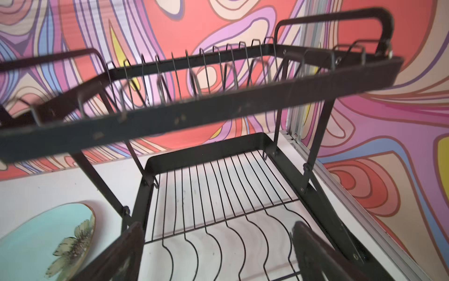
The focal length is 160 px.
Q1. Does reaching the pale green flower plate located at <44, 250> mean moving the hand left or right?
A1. left

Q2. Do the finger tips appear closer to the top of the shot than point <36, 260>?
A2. yes

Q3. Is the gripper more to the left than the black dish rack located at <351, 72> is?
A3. yes

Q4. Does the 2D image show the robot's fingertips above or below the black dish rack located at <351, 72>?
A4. below

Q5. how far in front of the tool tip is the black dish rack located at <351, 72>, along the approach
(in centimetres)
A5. 4.9 cm

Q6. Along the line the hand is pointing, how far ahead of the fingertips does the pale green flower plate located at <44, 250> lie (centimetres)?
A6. 10.9 cm

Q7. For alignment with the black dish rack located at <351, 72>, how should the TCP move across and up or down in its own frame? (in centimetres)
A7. 8.2 cm to the right, 7.9 cm up

